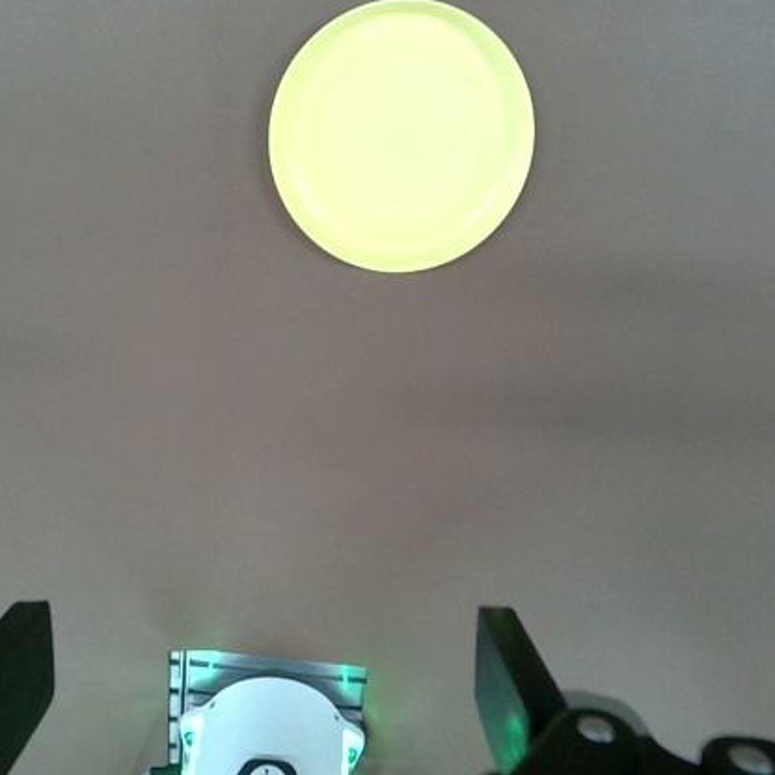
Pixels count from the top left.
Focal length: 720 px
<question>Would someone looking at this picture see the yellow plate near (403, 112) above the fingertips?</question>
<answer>yes</answer>
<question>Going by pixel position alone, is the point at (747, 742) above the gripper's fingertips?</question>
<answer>no</answer>
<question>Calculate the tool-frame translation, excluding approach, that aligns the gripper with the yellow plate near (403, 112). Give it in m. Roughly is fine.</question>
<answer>right by 0.07, up by 0.19</answer>
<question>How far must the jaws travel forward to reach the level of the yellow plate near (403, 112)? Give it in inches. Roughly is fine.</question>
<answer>15</answer>
